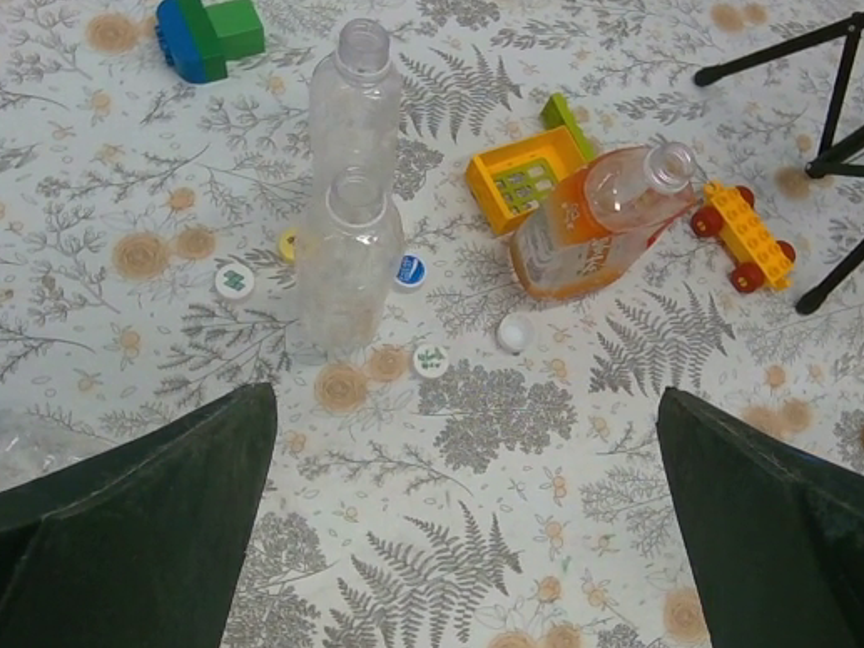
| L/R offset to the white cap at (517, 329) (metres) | right by 0.035 |
